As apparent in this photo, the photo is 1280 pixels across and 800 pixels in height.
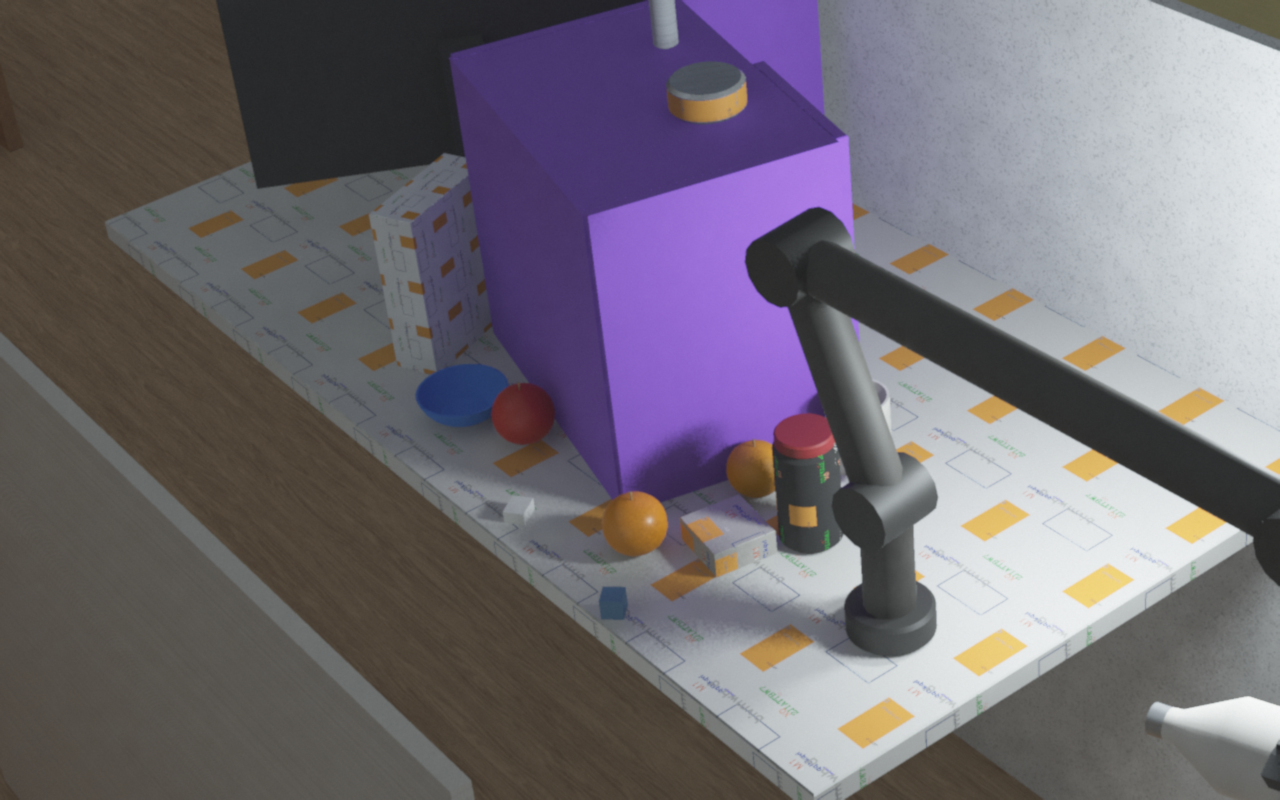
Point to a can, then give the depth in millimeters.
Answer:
(706, 92), 2488 millimeters

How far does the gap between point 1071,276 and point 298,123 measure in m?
0.99

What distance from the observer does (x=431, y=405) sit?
2.77 meters

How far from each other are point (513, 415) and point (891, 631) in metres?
0.56

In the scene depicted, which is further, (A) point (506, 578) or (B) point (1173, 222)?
(A) point (506, 578)

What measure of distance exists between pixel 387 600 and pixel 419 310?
1123 millimetres

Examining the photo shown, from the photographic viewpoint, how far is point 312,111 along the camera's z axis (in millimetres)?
3001

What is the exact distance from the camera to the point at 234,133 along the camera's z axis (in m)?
5.24

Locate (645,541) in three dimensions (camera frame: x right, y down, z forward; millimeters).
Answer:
(6, 149, 2484)

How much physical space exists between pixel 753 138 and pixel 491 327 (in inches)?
22.65

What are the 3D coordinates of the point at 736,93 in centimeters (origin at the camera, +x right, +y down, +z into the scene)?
(10.2, -32.4, 249.5)

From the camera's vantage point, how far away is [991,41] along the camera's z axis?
8.918 ft

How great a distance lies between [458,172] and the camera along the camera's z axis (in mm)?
2810

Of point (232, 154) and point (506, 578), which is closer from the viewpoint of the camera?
point (506, 578)

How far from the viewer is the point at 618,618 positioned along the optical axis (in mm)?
2433

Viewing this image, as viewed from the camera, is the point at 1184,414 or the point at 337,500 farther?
the point at 337,500

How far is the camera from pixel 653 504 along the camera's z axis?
2.49m

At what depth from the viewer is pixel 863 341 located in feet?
9.23

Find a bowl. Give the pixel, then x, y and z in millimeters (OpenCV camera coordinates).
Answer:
(460, 394), at (-212, -7, 2794)
